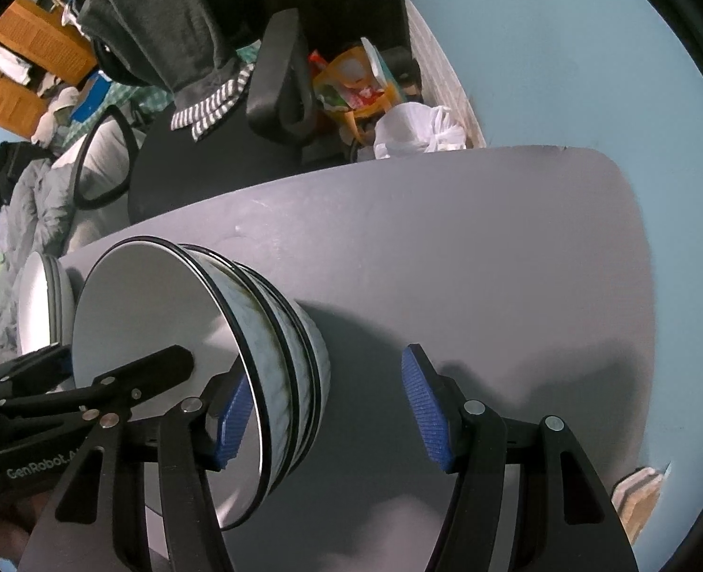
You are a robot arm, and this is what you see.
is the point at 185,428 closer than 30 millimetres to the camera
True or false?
false

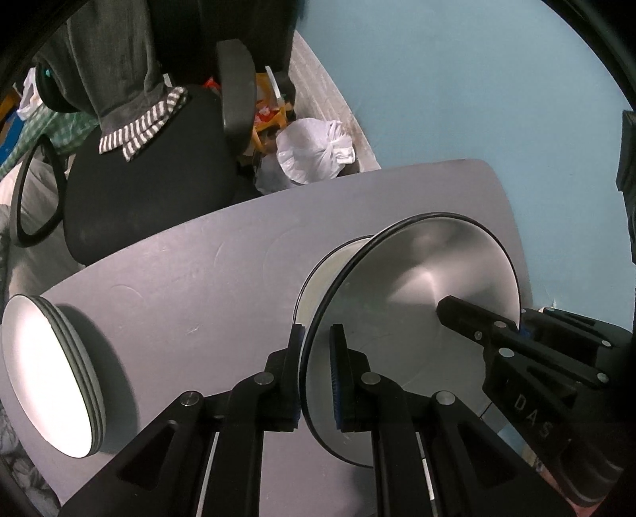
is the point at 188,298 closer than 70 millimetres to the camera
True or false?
false

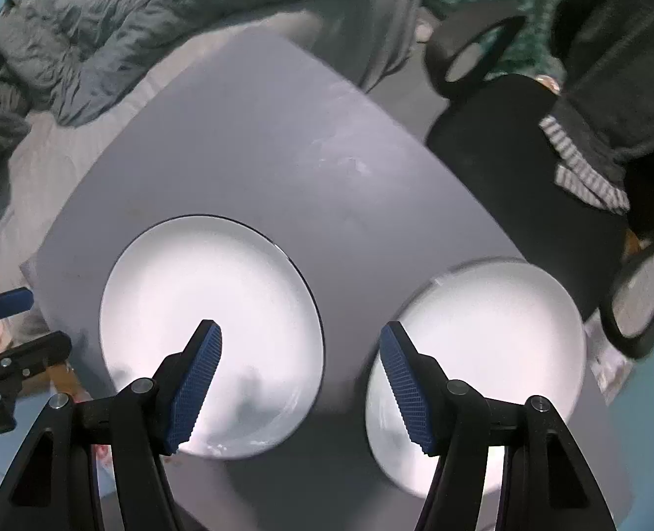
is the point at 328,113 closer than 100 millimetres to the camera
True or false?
false

